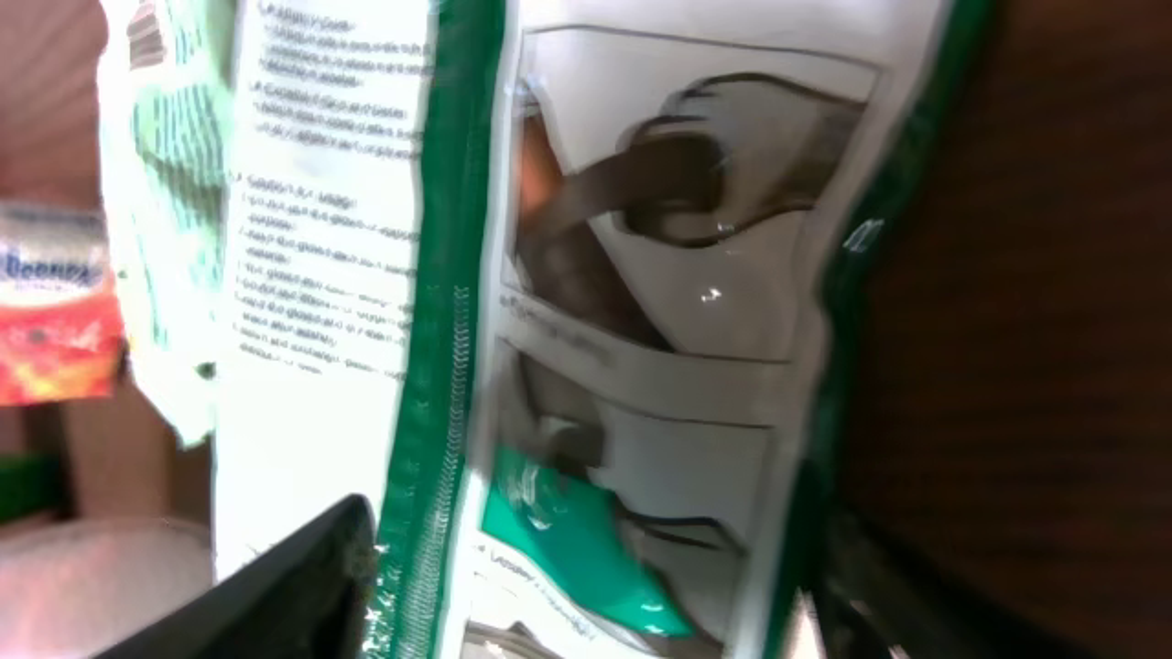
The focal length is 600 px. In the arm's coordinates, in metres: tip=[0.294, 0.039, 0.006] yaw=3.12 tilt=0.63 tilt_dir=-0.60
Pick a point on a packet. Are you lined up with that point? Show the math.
Packet: pixel (59, 302)
Spot straight below the gripper: (579, 544)
Gap right in the picture ≈ -0.210 m
Gap up in the picture ≈ 0.031 m
Picture right, in the arm's axes = (cos(yaw), sin(yaw)) = (cos(3.12), sin(3.12)) = (-1.000, 0.022)
Picture up, in the arm's axes = (-sin(yaw), cos(yaw)) = (-0.022, -1.000)
Move = gap right × picture right + gap up × picture up = -0.210 × (-1.000, 0.022) + 0.031 × (-0.022, -1.000) = (0.209, -0.036) m
Target = tip + move = (0.294, 0.039) + (0.209, -0.036) = (0.503, 0.003) m
Length of the move = √(0.209² + (-0.036)²) = 0.212 m
Lined up (within 0.02 m)? 0.212 ≥ 0.02, so no
